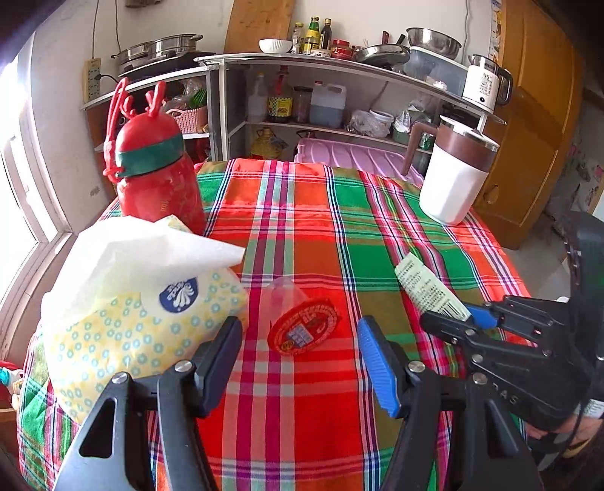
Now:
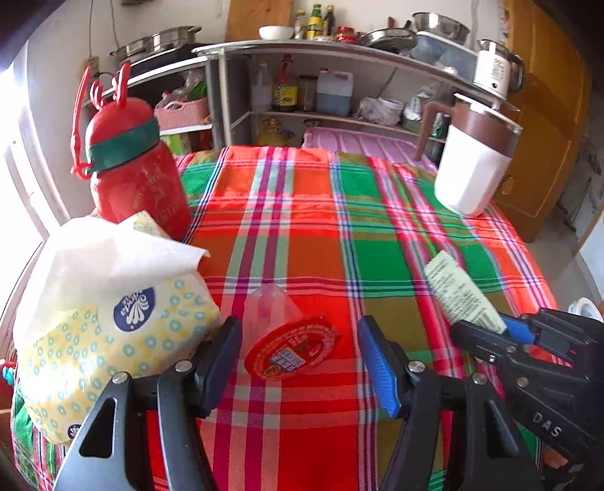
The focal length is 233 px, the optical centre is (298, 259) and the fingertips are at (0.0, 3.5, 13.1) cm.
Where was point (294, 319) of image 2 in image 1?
[307, 300]
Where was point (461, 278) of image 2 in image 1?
[427, 275]
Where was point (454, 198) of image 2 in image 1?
[436, 209]
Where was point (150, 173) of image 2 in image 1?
[175, 180]
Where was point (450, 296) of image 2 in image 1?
[418, 291]
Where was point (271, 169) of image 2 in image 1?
[275, 181]
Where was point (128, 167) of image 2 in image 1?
[155, 174]
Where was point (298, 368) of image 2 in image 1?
[308, 344]
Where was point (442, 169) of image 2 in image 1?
[426, 183]
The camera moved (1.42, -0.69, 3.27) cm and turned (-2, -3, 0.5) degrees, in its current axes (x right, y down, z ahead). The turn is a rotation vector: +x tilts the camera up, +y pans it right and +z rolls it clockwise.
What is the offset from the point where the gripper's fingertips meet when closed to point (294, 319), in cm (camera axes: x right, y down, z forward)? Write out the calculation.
In image 1: (307, 300)
Lens distortion: small
Without the rotation = (307, 300) rotated by (2, 3, -0.5) degrees = (319, 292)
Shift in y = 292 - 319 = -27 px
Pixels from centre = 292 - 259 = 33 px
Depth = (focal length × move down - pixels from centre × move ahead) / shift = (233 × (-0.69) - 33 × 3.27) / (-27) = (-160.77 - 107.91) / (-27) = -268.68 / (-27) = 10.0 cm
Right of the camera = (x - centre x) × depth / focal length = (294 - 298) × 10.0 / 233 = -0.2 cm
Down from the camera = (y - centre y) × depth / focal length = (319 - 259) × 10.0 / 233 = 2.6 cm
Offset = (right, down, depth) - fingertips = (-0.2, 2.6, 10.0) - (0.0, 3.5, 13.1) = (-0.2, -0.9, -3.1) cm
If I closed now, would that point be between the fingertips? maybe
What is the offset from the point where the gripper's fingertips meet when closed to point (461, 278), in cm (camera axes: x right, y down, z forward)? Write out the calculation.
In image 1: (427, 275)
Lens distortion: too large to triangulate
Estimated depth ≈ 13.2 cm
Right of the camera ≈ 11.2 cm
Down from the camera ≈ 1.3 cm
Offset = (right, down, depth) - fingertips = (11.2, 1.3, 13.2) - (0.0, 3.5, 13.1) = (11.2, -2.2, 0.1) cm
If I closed now, would that point be between the fingertips? no
